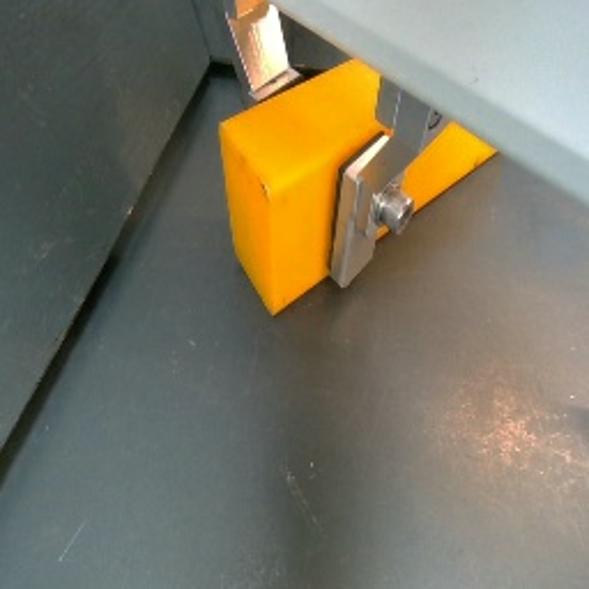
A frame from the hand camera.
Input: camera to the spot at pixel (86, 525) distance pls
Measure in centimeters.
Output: 10.7 centimeters
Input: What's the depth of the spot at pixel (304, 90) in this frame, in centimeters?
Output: 13.1 centimeters
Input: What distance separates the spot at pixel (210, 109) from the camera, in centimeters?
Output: 21.2 centimeters
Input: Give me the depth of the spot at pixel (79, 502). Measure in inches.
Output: 4.3 inches
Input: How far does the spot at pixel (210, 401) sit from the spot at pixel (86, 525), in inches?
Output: 1.8 inches
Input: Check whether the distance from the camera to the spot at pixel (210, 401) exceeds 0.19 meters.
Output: No
